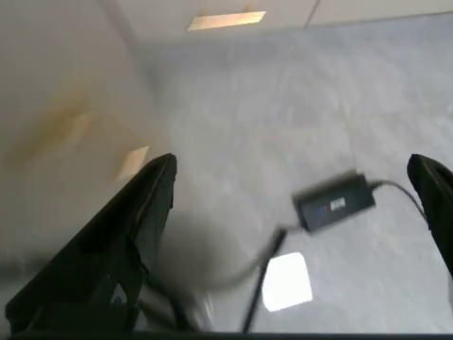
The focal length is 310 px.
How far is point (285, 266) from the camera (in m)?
0.816
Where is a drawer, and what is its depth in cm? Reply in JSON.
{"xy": [158, 18], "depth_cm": 59.9}
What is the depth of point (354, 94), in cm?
88.2
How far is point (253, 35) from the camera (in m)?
0.773
